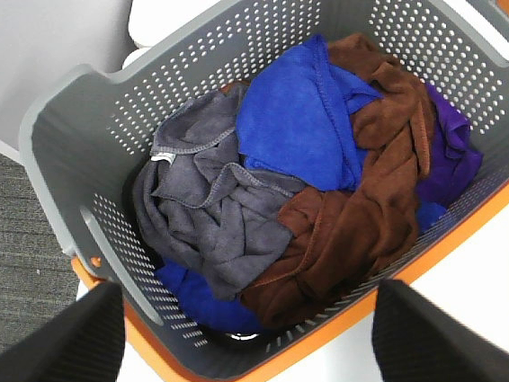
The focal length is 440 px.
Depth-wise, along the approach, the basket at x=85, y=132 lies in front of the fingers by 28.1cm.
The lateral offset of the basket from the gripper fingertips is 13.6cm left.
